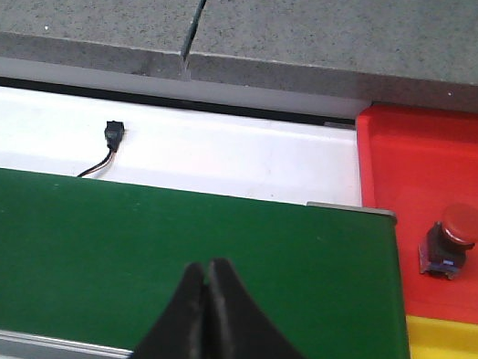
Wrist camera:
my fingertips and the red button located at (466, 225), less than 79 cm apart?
yes

